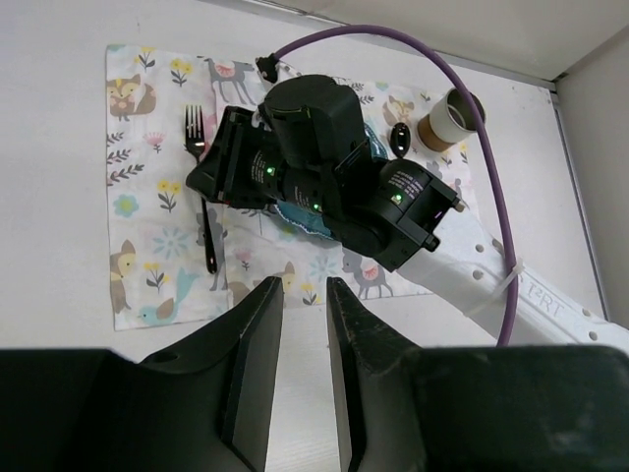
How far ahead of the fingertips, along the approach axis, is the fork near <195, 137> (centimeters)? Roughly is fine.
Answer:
~33 cm
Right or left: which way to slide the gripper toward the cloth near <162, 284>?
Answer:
left
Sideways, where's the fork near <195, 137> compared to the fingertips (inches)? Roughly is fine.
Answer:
left 6 in
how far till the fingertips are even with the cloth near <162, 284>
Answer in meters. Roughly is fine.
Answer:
~0.15 m
